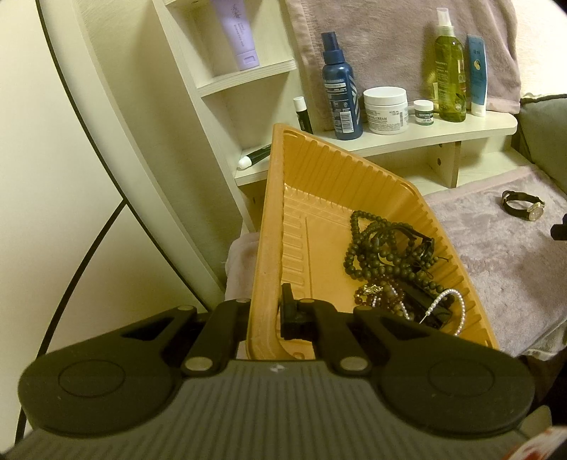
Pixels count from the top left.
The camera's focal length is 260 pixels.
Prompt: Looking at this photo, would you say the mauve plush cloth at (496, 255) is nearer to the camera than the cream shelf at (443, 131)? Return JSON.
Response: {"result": true}

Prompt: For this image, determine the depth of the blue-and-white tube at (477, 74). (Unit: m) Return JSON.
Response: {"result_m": 0.272}

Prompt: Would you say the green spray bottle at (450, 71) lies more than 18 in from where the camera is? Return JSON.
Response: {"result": false}

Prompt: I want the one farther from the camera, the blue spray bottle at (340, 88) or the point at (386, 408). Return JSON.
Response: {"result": "blue spray bottle at (340, 88)"}

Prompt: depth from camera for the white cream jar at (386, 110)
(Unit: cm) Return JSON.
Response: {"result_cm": 29.7}

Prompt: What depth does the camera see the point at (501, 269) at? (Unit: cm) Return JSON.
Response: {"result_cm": 21.7}

